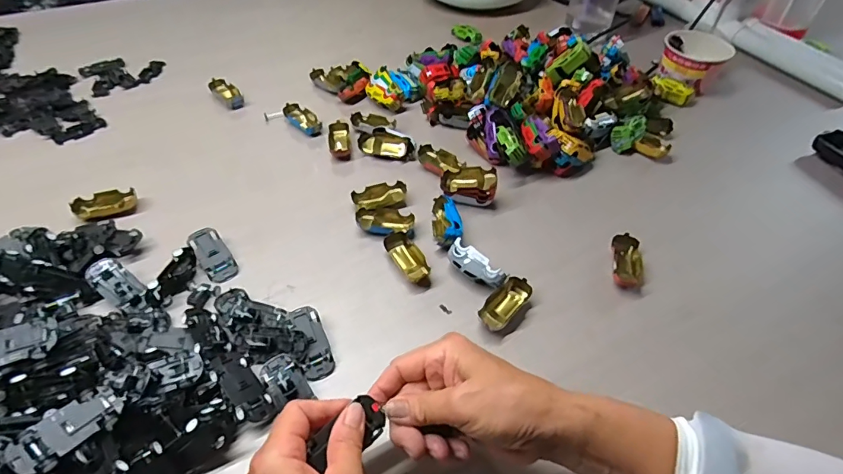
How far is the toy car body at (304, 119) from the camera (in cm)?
64.3
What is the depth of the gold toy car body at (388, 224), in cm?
51.3
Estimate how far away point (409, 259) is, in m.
0.468
